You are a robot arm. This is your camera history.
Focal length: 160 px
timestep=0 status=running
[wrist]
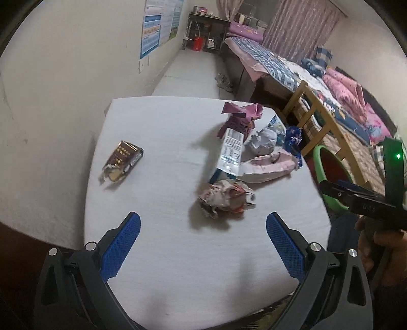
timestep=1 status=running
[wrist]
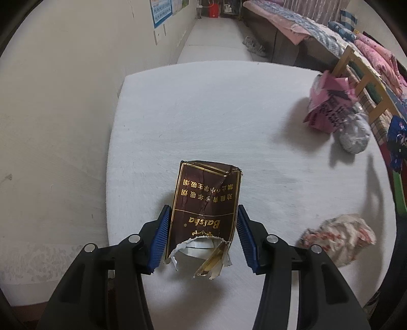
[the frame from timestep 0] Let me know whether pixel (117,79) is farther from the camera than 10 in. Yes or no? Yes
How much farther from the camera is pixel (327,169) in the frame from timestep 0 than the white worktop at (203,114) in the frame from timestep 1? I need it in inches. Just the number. 11.2
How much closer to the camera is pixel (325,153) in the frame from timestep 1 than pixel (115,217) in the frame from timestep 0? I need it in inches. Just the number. 1.6
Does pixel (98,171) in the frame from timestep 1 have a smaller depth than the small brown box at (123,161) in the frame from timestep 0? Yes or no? No
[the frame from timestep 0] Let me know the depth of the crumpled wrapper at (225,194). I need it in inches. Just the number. 8.6
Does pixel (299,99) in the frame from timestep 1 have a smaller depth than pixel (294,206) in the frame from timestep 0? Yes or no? Yes
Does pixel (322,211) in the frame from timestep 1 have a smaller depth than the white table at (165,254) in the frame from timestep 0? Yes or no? Yes
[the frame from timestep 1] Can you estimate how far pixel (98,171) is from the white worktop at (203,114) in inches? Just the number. 13.2
